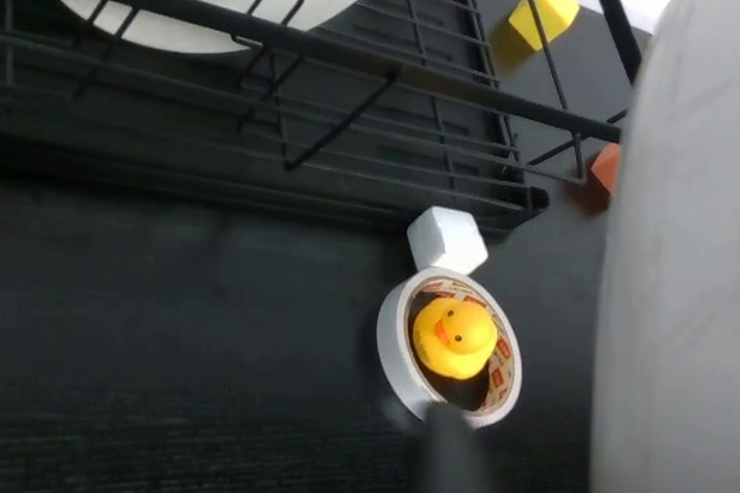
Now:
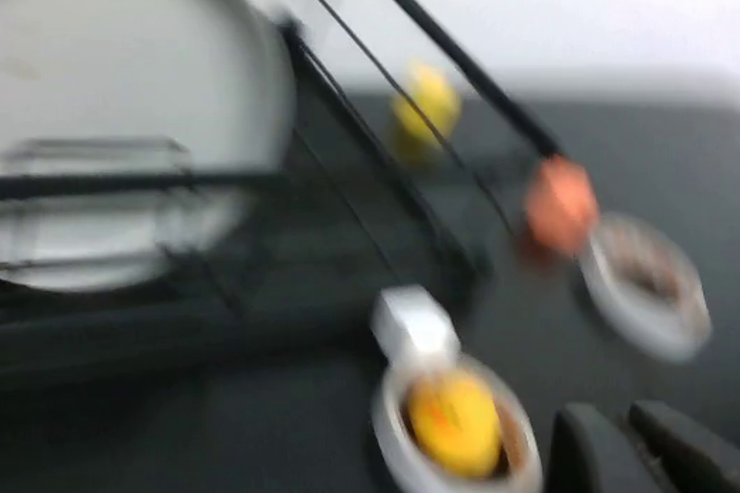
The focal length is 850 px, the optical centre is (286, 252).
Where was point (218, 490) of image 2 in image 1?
[213, 332]
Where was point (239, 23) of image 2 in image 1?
out of view
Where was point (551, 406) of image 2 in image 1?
[544, 348]
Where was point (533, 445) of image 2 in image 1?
[516, 384]
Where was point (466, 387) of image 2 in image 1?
[477, 314]
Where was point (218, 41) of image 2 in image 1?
out of view
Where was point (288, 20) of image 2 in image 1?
out of view
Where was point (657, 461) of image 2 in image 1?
on the gripper
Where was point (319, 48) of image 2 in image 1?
out of view
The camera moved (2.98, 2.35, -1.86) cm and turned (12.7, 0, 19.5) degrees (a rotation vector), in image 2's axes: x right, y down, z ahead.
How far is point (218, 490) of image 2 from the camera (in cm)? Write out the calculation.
Match in image 1: (213, 332)
Lens distortion: small
With the camera's turn undone = (213, 332) rotated by (-12.7, 0, -19.5) degrees = (275, 547)
Shift in x = 275 − 218 = 57 px
Pixels from centre = 275 − 286 = -11 px
Depth = (focal length × move right − pixels from centre × move ahead) ÷ shift = (850 × 2.98 − (-11) × (-1.86)) ÷ 57 = (2533 − 20.46) ÷ 57 = 2512.54 ÷ 57 = 44.1 cm
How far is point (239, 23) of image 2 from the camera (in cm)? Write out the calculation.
Match in image 1: out of view, so can't triangulate
Depth ≈ 45.7 cm
